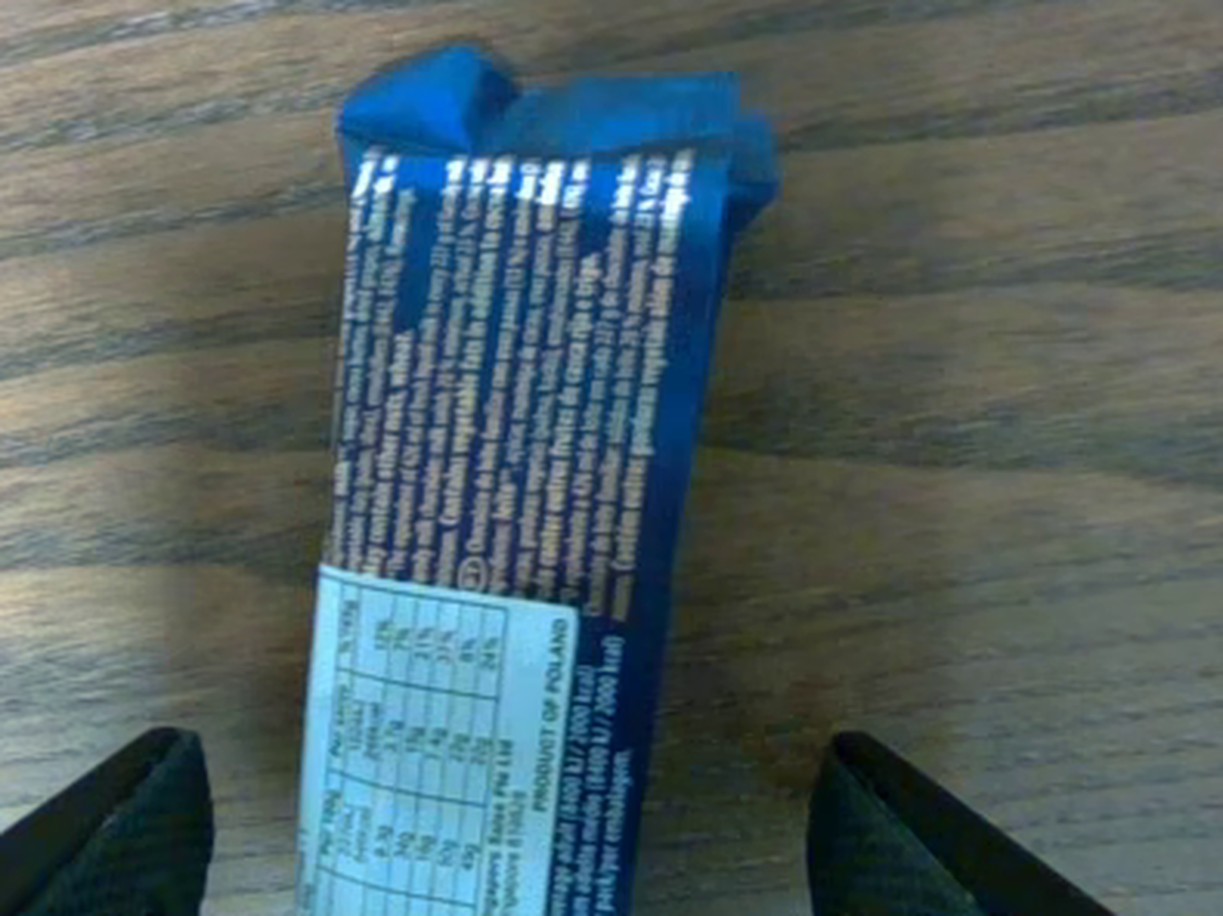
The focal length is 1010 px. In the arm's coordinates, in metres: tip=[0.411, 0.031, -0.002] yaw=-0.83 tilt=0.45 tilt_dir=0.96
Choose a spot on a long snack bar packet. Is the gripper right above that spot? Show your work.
Long snack bar packet: pixel (549, 202)
Spot straight below the gripper: (490, 787)
Error right in the picture ≈ 0.005 m
Error up in the picture ≈ 0.053 m
Picture right, in the arm's axes = (cos(yaw), sin(yaw)) = (cos(-0.83), sin(-0.83)) = (0.675, -0.738)
Picture up, in the arm's axes = (-sin(yaw), cos(yaw)) = (0.738, 0.675)
Move = error right × picture right + error up × picture up = 0.005 × (0.675, -0.738) + 0.053 × (0.738, 0.675) = (0.042, 0.032) m
Target = tip + move = (0.411, 0.031) + (0.042, 0.032) = (0.453, 0.063) m
Length of the move = √(0.042² + 0.032²) = 0.053 m
Lined up (within 0.02 m)? 0.053 ≥ 0.02, so no
